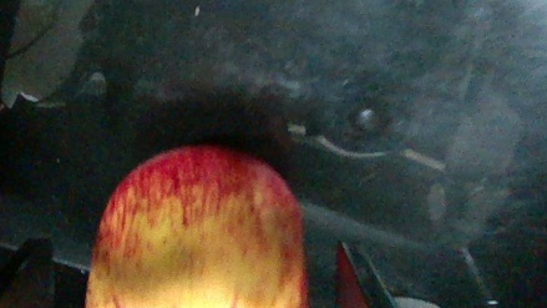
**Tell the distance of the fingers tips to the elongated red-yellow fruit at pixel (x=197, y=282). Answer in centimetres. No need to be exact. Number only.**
5

